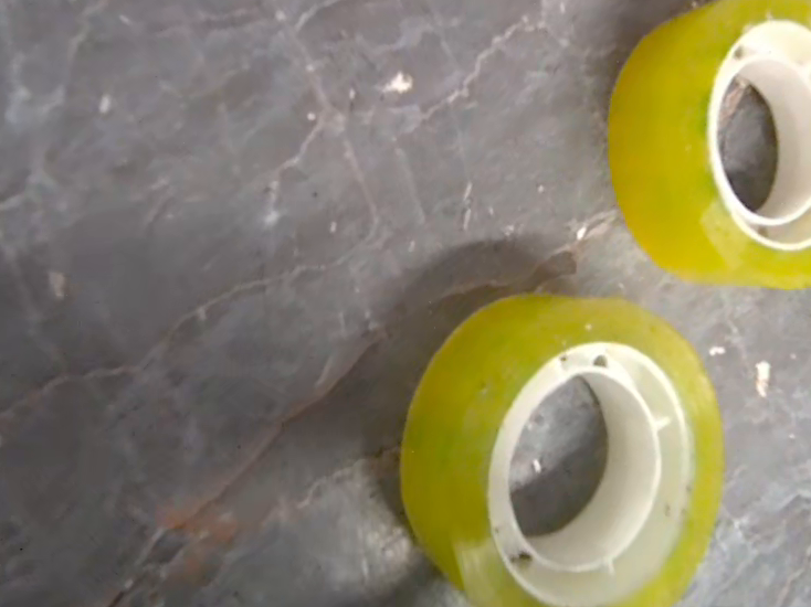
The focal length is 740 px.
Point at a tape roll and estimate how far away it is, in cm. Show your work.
Location: (575, 587)
Edges: (400, 468), (721, 483)
Size in the image = √((721 − 400)² + (483 − 468)²) = 321 px
Real size ≈ 5.1 cm
Distance = focal length × real size ÷ size in the image = 740 × 5.1 ÷ 321 = 11.8 cm
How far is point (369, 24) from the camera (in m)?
0.112
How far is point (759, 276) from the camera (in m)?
0.122
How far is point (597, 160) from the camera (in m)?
0.129
